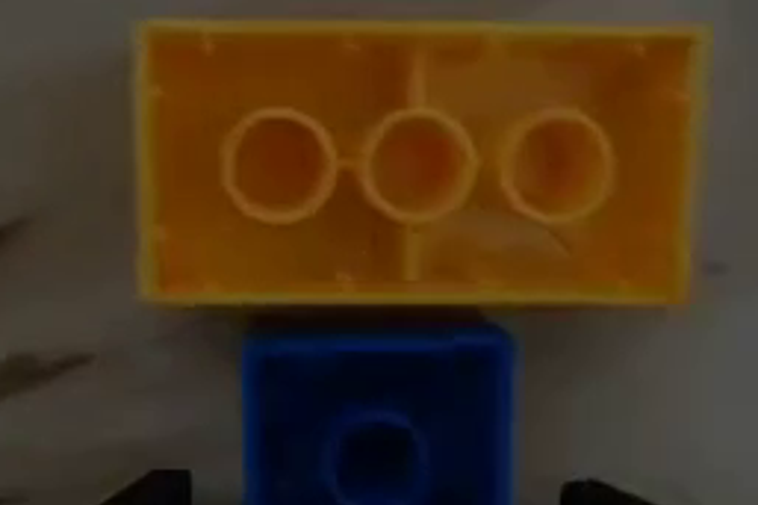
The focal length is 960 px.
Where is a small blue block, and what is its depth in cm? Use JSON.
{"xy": [379, 409], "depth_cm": 11.8}
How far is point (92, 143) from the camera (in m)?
0.131
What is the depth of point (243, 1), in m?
0.128
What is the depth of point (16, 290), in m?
0.135
